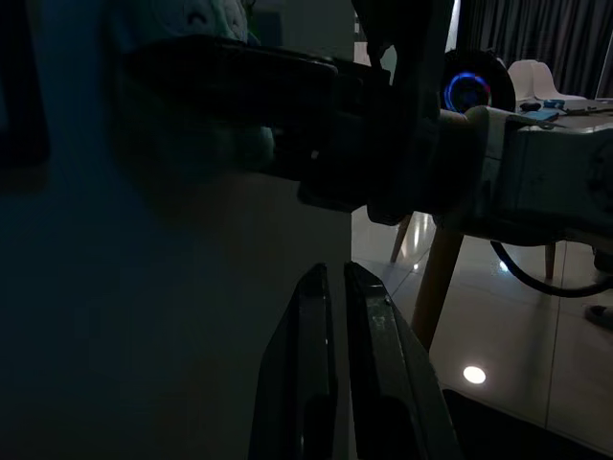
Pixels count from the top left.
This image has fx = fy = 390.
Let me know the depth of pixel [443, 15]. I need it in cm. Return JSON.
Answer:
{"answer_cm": 14.4}
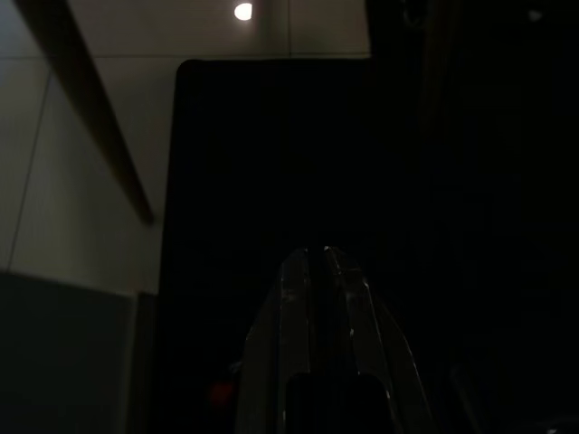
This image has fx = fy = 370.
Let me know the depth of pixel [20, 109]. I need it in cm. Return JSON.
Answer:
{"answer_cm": 89.8}
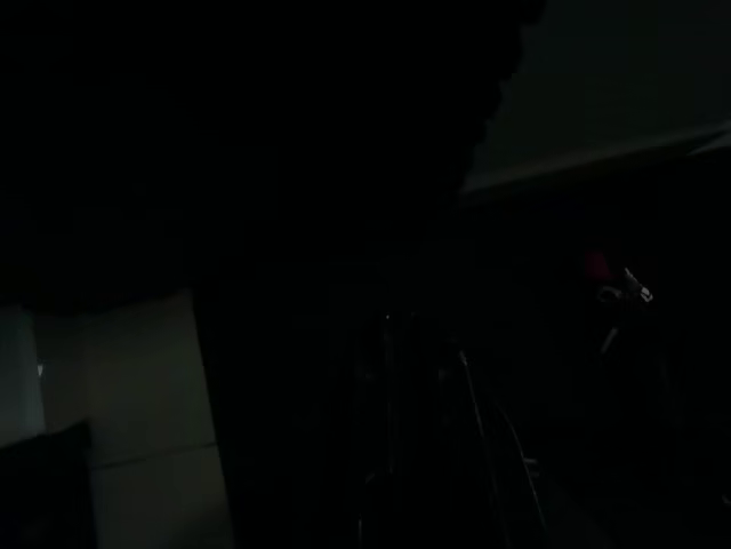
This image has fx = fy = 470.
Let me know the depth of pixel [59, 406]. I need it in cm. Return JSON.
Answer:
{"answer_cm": 74.8}
